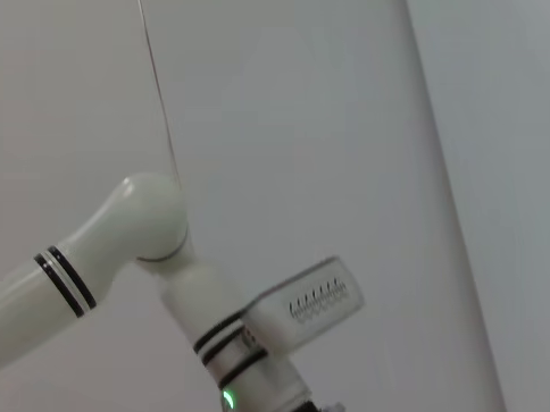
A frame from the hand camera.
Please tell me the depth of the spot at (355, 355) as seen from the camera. Estimated at 92.4 centimetres.
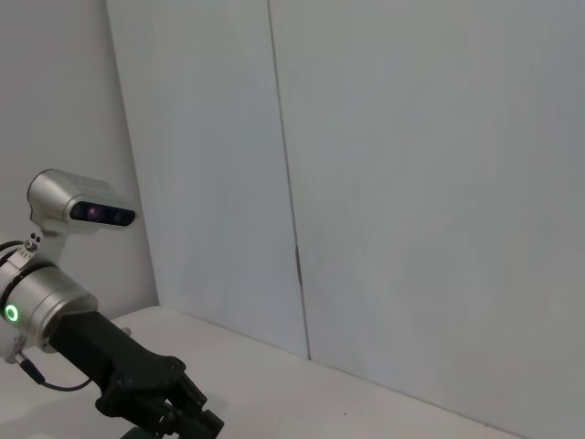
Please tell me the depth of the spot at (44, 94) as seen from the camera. Estimated at 89.7 centimetres.
